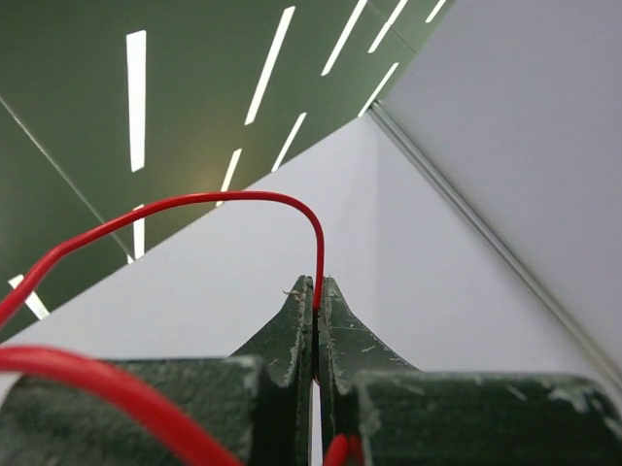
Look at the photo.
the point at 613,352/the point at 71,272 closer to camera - The point at 613,352.
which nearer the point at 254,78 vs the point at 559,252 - The point at 559,252.
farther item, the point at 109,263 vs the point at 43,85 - The point at 109,263.
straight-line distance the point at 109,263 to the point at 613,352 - 284 cm.
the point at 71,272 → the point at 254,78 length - 181 cm.
